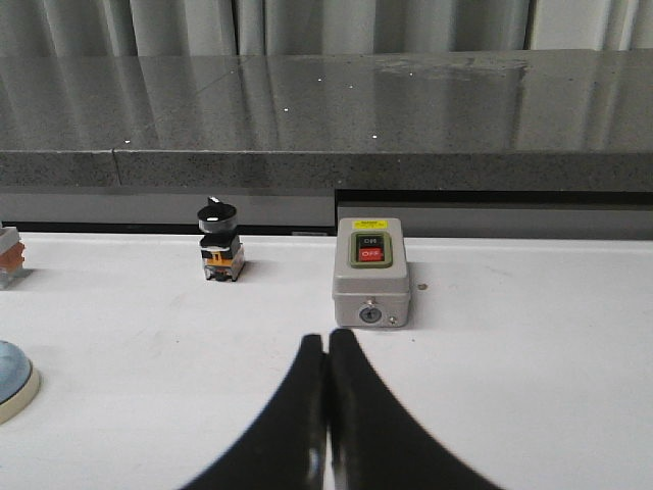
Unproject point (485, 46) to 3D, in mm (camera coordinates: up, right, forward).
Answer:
(386, 334, 1046)

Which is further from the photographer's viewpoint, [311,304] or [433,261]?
[433,261]

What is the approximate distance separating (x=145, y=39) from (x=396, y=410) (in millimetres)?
1153

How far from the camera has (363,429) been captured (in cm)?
7.4

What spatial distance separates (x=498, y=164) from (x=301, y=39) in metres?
0.738

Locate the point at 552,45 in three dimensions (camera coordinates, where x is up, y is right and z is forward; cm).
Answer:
(36.9, 45.1, 99.8)

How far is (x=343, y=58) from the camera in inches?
37.72

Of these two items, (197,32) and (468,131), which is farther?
(197,32)

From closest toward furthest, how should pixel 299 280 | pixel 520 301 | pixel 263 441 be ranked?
pixel 263 441 → pixel 520 301 → pixel 299 280

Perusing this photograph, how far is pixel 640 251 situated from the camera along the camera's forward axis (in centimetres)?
48.7

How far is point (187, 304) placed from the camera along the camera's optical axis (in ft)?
1.412

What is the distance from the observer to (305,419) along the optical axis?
0.077m

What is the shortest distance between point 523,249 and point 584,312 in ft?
0.337

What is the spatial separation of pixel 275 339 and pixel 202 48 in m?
0.856

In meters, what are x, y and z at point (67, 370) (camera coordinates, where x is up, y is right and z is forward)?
(-0.098, -0.184, 0.365)

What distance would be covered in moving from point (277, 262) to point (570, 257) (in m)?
0.280

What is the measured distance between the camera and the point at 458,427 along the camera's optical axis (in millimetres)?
310

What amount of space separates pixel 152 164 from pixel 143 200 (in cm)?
5.3

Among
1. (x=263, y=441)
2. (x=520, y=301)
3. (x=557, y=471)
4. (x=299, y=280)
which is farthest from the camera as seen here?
(x=299, y=280)

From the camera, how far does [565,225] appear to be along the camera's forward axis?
51.0cm

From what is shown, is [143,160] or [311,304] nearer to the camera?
[311,304]

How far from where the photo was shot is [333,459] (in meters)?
0.092

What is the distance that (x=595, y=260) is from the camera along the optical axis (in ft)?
1.556
